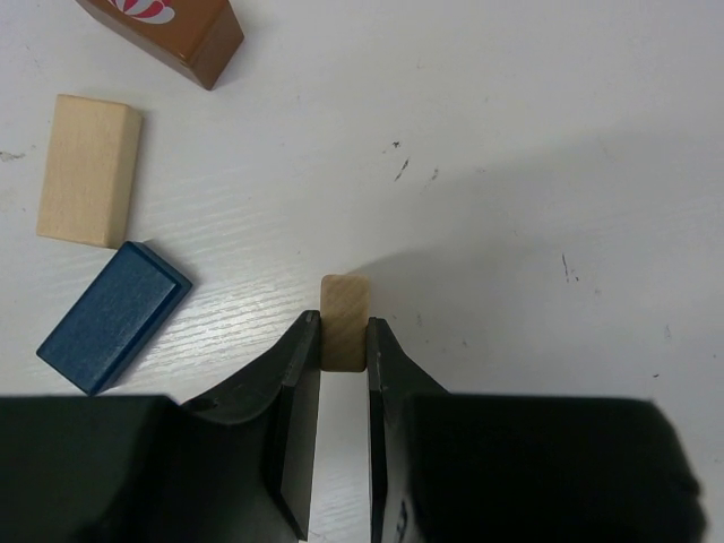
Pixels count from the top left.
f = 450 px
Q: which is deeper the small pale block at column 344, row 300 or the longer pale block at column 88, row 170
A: The longer pale block.
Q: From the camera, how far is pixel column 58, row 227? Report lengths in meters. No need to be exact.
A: 0.18 m.
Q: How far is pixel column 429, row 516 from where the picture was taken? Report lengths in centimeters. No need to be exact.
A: 3 cm.
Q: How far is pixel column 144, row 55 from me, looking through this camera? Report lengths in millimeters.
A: 193 mm.
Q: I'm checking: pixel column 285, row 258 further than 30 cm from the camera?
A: No.
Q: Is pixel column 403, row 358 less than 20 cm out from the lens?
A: Yes.
